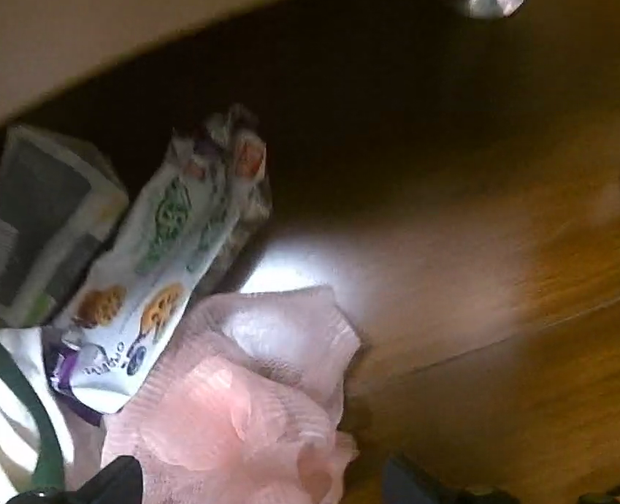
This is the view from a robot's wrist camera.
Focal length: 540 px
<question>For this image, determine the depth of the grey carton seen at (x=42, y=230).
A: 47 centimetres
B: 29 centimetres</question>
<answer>B</answer>
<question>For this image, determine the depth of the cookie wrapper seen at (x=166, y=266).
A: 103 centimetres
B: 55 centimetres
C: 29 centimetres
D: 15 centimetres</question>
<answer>C</answer>
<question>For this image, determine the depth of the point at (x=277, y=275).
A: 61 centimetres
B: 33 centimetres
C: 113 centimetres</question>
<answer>B</answer>
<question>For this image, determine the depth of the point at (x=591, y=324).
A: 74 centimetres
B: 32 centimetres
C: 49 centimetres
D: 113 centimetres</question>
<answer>B</answer>
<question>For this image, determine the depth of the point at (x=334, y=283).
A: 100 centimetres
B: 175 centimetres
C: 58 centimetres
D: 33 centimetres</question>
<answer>D</answer>
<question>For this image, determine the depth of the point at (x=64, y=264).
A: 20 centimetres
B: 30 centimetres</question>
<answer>B</answer>
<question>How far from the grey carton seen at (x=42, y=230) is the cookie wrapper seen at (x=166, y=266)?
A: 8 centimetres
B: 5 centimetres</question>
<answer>A</answer>
